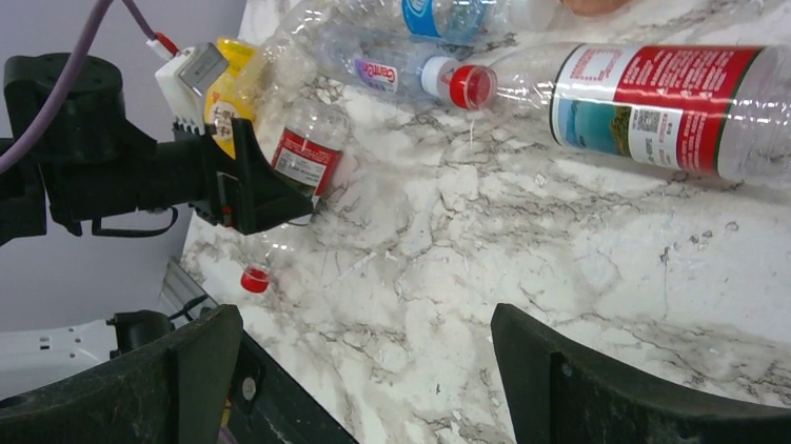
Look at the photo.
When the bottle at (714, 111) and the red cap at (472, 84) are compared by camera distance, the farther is the red cap.
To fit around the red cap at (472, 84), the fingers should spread 3.4 cm.
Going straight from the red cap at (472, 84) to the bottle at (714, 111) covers 16.3 cm.
